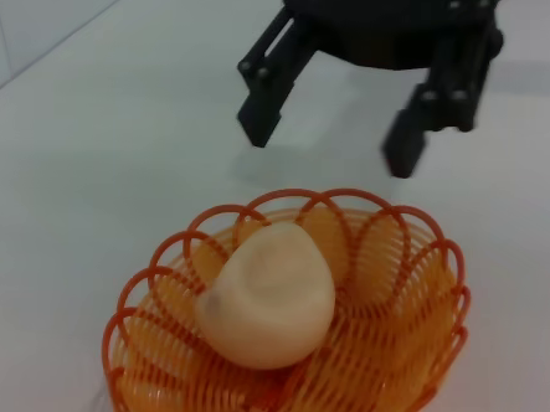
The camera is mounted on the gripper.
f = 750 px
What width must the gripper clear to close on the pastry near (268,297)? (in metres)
0.059

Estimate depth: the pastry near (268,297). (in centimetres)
28.7

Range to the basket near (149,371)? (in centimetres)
29.0

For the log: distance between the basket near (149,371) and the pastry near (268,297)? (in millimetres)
54

